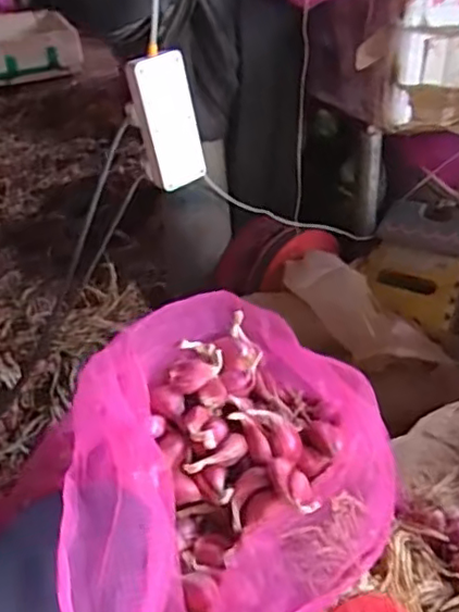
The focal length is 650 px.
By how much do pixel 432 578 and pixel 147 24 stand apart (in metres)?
0.846

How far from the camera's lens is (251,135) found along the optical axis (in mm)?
1531

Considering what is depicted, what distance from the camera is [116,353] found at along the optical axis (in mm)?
646

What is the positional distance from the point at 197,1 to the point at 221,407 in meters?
0.674

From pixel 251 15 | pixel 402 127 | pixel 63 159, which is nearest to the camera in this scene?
pixel 402 127

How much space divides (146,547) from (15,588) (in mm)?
96

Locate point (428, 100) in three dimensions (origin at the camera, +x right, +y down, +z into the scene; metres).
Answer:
(0.329, -0.341, 1.051)

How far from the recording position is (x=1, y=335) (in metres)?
1.326

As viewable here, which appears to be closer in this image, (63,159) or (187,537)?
(187,537)

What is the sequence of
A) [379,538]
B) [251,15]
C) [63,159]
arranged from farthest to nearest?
[63,159], [251,15], [379,538]

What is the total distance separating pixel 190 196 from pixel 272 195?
0.481 meters

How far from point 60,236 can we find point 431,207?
3.519 feet

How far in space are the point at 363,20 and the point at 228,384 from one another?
2.289 ft

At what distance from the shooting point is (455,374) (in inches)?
44.41

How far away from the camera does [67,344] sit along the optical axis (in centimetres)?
119.0

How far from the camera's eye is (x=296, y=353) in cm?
70.5

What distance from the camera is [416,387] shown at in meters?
1.135

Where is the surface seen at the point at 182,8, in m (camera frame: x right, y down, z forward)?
(-0.075, -0.470, 0.995)

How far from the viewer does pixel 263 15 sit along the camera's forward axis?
1201 mm

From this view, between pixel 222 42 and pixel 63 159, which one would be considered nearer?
pixel 222 42

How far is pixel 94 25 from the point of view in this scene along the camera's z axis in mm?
995

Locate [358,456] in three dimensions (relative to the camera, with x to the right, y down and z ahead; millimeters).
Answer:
(122, 140, 630)
